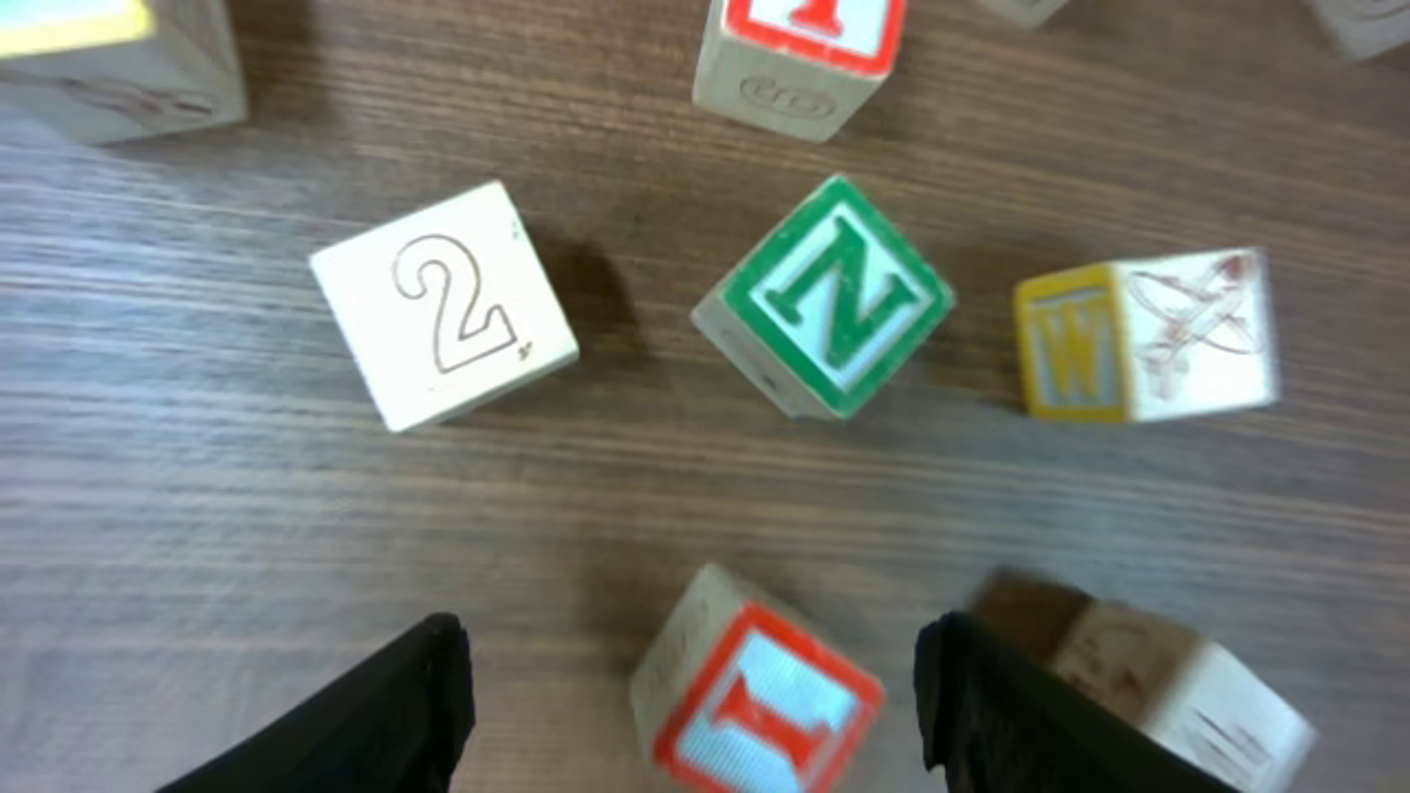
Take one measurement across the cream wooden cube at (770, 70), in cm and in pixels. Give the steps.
True size ≈ 3.4 cm
Edge pixels: (697, 70), (888, 70)
Size in pixels = 888 − 697 = 191 px
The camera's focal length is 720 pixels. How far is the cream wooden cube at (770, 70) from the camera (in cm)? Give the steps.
Depth = focal length × true size ÷ size in pixels = 720 × 3.4 ÷ 191 = 12.8 cm
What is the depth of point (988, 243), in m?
0.155
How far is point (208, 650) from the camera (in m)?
0.128
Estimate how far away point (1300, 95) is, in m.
0.170
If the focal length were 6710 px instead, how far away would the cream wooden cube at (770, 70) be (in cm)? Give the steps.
Depth = focal length × true size ÷ size in pixels = 6710 × 3.4 ÷ 191 = 119.4 cm
